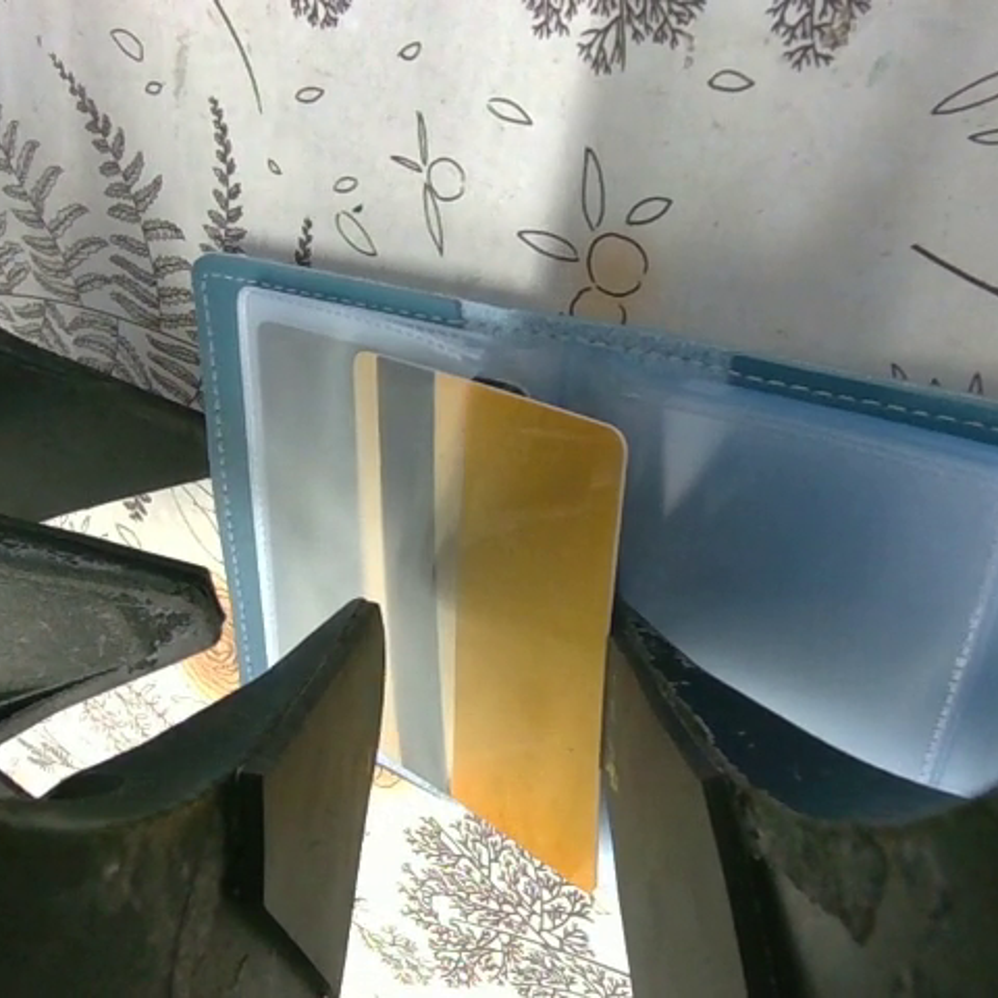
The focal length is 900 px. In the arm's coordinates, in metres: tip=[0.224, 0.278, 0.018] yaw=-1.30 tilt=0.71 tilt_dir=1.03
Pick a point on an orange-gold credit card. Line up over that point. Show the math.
Orange-gold credit card: at (527, 603)
Spot straight below the gripper: (494, 612)
Offset right in the picture ~ 0.006 m
Offset up in the picture ~ 0.004 m
Picture right, in the arm's axes = (cos(yaw), sin(yaw)) = (cos(-1.30), sin(-1.30)) = (0.267, -0.964)
Picture up, in the arm's axes = (-sin(yaw), cos(yaw)) = (0.964, 0.267)
Move = offset right * picture right + offset up * picture up = 0.006 * (0.267, -0.964) + 0.004 * (0.964, 0.267) = (0.005, -0.005) m
New position = tip + move = (0.224, 0.278) + (0.005, -0.005) = (0.229, 0.273) m
Length of the move = sqrt(0.005**2 + (-0.005)**2) = 0.007 m
Lined up already (within 0.02 m)? 0.007 < 0.02, so yes
